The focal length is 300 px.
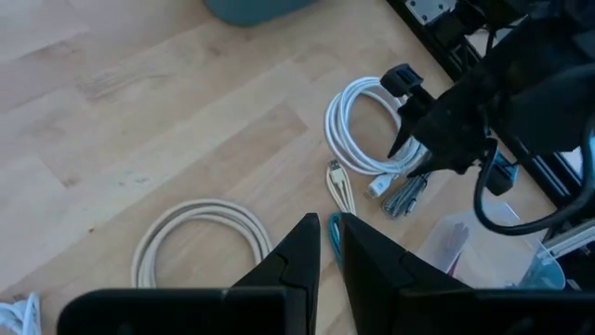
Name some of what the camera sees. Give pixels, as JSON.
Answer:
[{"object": "cream cable coil", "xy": [201, 238]}]

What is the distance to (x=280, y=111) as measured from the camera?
0.384 meters

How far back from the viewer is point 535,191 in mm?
509

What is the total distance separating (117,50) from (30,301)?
25.9cm

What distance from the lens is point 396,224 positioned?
0.397 m

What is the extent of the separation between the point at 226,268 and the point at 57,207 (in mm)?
168

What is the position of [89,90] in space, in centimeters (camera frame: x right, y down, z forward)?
(-22.2, -8.4, 31.4)

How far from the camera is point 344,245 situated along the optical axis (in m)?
0.096

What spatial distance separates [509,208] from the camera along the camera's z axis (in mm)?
448

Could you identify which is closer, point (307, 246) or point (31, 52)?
point (307, 246)

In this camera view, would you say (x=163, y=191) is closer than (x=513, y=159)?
Yes

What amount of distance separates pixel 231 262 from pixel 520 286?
422 mm

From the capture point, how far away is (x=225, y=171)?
13.39 inches

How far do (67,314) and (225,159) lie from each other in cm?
31.4

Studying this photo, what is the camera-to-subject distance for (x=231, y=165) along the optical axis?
34.5cm

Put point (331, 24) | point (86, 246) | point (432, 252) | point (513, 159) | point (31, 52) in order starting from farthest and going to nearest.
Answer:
point (513, 159) → point (331, 24) → point (432, 252) → point (31, 52) → point (86, 246)

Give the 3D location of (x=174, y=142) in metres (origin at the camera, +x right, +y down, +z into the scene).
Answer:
(-0.138, -0.031, 0.329)

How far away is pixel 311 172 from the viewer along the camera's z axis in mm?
376
